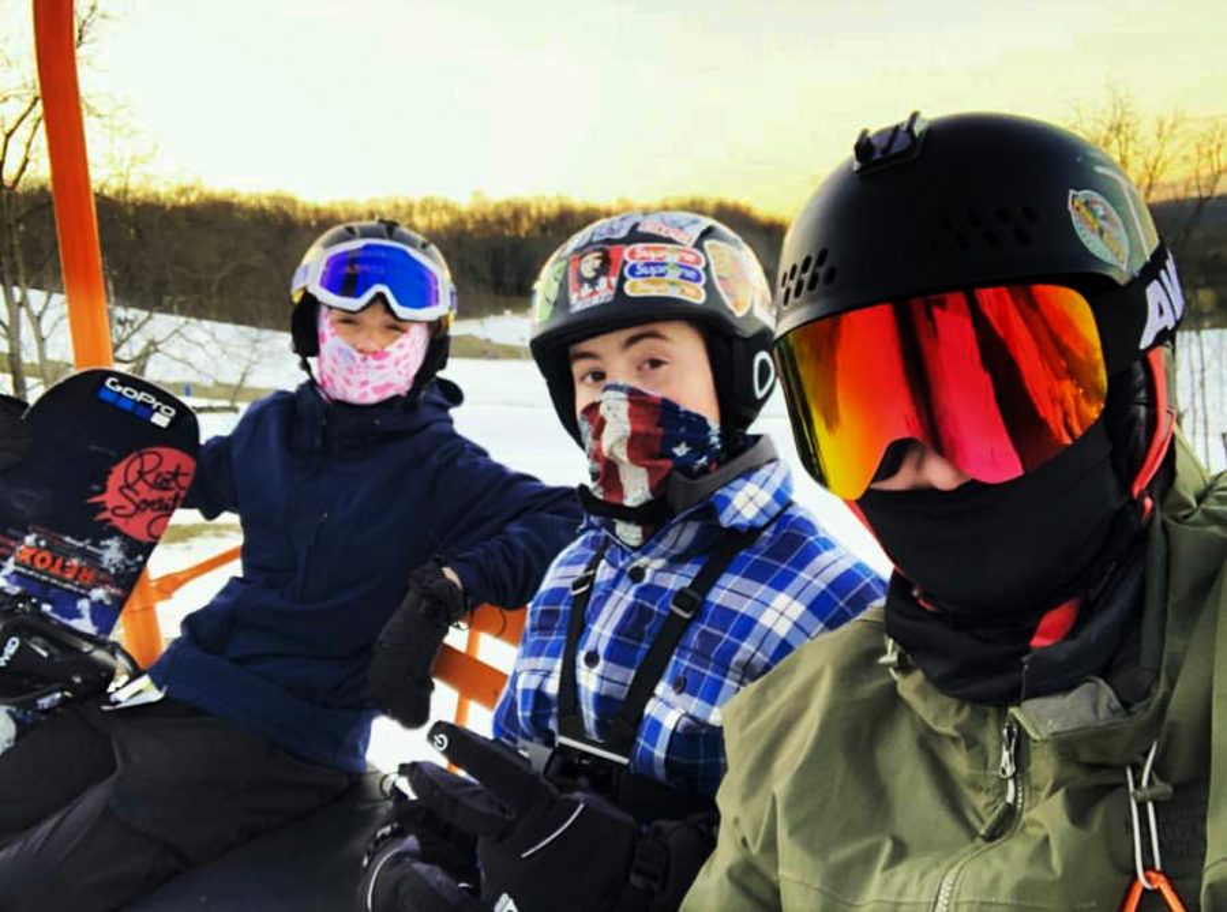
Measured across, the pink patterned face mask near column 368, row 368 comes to 0.15 m.
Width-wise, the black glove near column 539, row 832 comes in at 0.12 m.
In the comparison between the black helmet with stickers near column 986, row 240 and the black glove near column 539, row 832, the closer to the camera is the black helmet with stickers.
